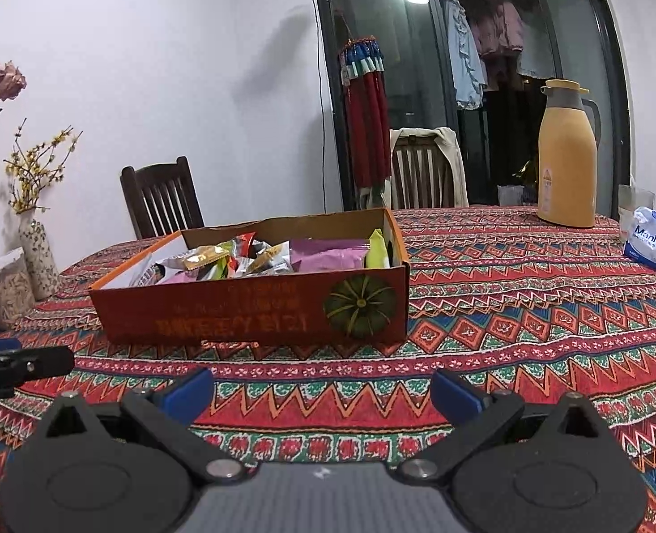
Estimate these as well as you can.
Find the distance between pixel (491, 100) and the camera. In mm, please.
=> The depth is 2987 mm.
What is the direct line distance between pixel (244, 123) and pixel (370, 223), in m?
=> I'd say 1.776 m.
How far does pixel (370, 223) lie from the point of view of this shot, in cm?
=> 46.9 cm from the camera.
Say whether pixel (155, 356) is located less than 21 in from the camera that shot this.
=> Yes
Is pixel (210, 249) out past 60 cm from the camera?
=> No
